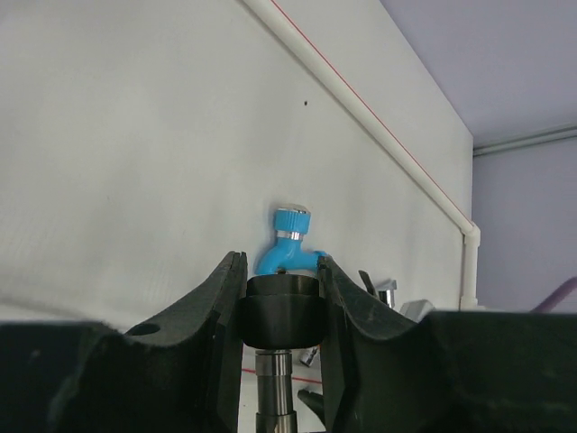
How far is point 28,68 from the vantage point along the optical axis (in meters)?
0.244

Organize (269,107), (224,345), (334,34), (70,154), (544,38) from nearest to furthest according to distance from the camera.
(224,345)
(70,154)
(269,107)
(334,34)
(544,38)

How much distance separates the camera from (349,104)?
53.1 centimetres

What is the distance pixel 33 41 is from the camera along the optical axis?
9.74 inches

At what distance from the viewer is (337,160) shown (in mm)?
498

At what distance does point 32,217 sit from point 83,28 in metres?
0.152

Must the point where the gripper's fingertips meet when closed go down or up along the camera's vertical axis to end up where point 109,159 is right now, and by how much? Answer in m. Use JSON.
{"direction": "up", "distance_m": 0.065}

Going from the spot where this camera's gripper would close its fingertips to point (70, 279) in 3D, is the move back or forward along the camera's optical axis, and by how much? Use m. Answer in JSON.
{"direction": "forward", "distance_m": 0.102}

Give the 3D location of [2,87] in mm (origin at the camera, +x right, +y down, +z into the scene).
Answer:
(-191, -87, 233)

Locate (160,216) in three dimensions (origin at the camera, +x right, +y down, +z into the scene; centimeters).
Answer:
(-11.1, -0.1, 30.3)

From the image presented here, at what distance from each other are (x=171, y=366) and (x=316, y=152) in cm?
44.8

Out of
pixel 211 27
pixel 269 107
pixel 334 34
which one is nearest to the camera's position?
pixel 211 27

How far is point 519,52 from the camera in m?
0.690

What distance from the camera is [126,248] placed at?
0.923ft

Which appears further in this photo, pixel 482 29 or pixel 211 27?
pixel 482 29

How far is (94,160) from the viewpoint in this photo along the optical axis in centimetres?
26.9

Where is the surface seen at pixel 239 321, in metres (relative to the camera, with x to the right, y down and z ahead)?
(-0.011, 0.023, 0.080)

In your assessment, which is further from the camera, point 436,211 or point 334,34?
point 436,211

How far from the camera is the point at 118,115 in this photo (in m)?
0.286

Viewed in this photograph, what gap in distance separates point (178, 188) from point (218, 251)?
0.233 feet

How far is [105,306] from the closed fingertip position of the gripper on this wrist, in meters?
0.186

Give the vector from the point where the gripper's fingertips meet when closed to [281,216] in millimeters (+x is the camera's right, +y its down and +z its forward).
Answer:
(-5, -21, 236)

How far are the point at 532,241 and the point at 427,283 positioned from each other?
0.355 m

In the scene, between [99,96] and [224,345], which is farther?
[99,96]

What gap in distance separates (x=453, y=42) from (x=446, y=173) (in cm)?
26.8

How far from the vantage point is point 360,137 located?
544 mm

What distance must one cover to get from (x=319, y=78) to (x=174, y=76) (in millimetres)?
225
